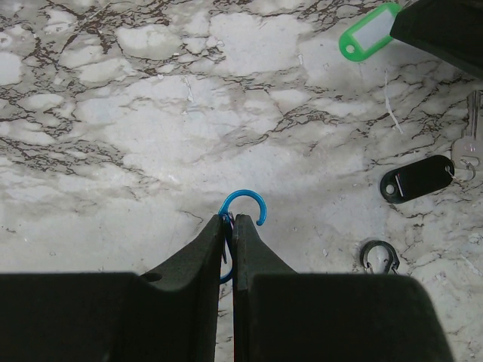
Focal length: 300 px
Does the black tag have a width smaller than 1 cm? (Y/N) N
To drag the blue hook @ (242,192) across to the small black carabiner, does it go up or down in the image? down
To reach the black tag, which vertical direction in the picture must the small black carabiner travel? up
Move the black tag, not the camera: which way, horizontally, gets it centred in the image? left
